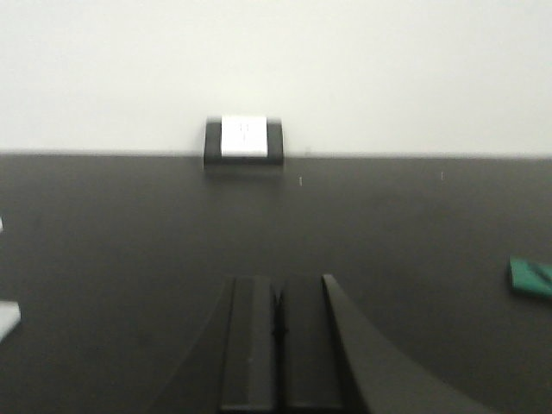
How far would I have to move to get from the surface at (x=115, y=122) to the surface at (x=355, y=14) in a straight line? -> 49.5 centimeters.
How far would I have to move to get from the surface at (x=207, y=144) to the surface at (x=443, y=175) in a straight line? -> 41.8 centimeters.
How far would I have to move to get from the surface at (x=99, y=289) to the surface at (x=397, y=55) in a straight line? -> 66.9 centimeters.
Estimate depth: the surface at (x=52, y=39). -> 75.6 centimeters.
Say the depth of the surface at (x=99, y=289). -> 41.4 centimeters.
